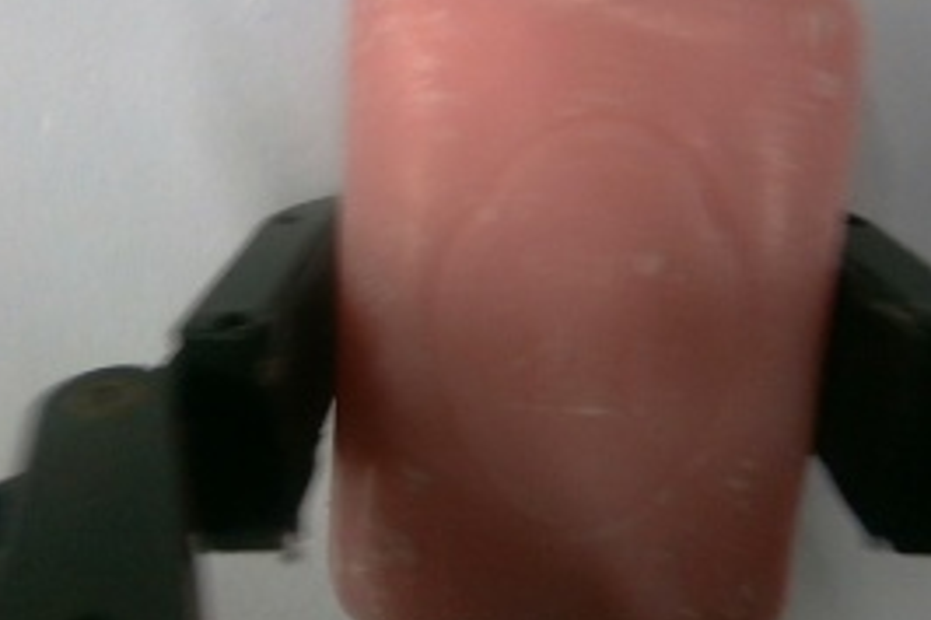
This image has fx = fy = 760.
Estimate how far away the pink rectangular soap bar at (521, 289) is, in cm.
7.1
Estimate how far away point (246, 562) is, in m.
0.107
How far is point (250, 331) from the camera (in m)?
0.065
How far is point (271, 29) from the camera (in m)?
0.104
